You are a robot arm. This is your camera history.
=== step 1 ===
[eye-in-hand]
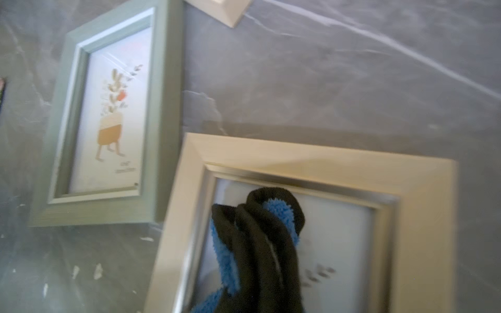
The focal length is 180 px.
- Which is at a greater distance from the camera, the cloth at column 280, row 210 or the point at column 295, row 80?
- the point at column 295, row 80
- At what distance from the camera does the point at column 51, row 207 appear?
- 5.9 inches
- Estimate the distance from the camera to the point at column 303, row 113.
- 4.6 inches
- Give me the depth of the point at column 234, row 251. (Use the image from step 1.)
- 2.6 inches
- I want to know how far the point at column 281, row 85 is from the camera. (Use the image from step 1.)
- 4.9 inches
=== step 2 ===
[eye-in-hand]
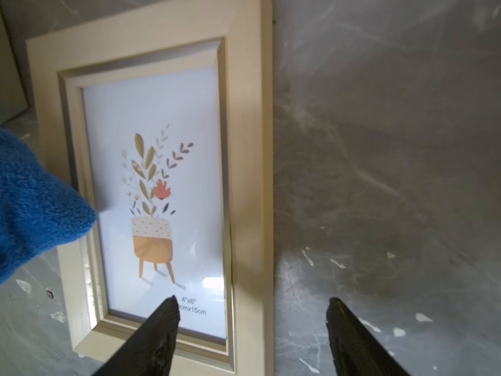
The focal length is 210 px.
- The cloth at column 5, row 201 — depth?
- 3.7 inches
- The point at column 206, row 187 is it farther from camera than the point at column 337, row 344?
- yes
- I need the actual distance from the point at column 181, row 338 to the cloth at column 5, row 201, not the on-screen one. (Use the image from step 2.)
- 4.8 inches
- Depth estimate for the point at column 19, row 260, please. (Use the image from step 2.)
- 4.0 inches
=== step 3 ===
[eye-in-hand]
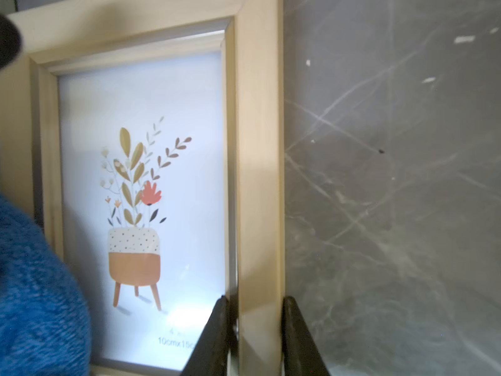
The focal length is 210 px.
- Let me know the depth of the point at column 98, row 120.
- 4.2 inches
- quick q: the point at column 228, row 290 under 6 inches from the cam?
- yes
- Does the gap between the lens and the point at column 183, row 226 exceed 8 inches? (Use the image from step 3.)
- no
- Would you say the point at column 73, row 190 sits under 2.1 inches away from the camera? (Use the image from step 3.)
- no
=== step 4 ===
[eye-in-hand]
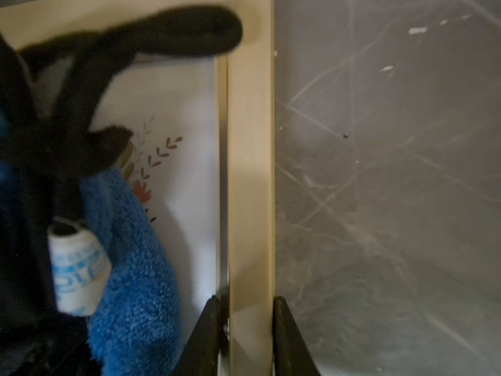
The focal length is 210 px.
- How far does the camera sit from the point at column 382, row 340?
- 3.8 inches
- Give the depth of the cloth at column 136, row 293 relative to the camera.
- 3.2 inches
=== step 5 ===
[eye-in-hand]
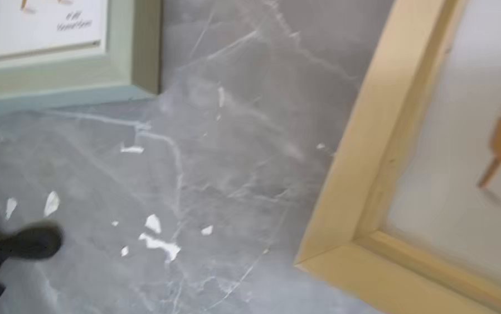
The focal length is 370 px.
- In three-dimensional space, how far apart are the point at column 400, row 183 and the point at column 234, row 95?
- 3.5 inches
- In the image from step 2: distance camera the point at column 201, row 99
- 4.4 inches
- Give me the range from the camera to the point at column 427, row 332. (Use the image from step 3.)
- 3.5 inches
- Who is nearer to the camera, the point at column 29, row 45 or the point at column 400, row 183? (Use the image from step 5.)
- the point at column 400, row 183
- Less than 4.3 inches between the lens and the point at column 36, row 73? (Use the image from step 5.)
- no
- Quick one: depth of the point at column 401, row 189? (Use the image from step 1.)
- 3.2 inches
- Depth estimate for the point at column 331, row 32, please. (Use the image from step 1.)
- 4.8 inches
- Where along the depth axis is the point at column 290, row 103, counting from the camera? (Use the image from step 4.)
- 3.9 inches
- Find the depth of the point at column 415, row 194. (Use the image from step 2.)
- 3.9 inches
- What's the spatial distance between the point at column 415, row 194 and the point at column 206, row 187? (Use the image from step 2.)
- 4.0 inches
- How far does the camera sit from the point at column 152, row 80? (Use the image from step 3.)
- 3.9 inches
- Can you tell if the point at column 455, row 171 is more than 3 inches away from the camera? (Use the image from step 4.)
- yes
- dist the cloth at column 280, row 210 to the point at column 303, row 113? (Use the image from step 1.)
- 2.5 inches
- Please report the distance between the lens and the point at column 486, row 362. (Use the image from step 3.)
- 3.4 inches
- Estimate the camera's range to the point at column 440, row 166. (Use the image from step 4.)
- 3.6 inches
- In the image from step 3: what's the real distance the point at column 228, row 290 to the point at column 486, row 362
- 4.2 inches
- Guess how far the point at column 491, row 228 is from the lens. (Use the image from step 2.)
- 3.6 inches
